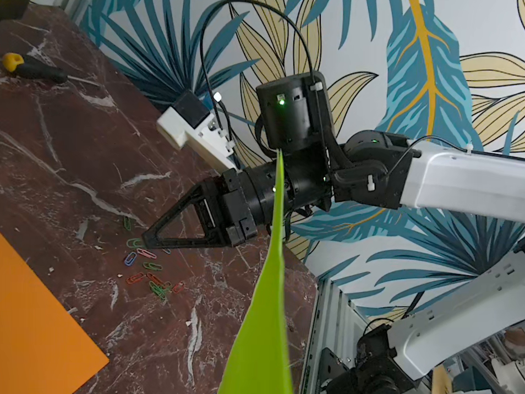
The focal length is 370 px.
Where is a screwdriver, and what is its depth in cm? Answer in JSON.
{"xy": [27, 67], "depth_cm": 50.0}
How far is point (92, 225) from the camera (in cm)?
45.5
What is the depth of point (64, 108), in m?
0.54
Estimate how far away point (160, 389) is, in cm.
39.7
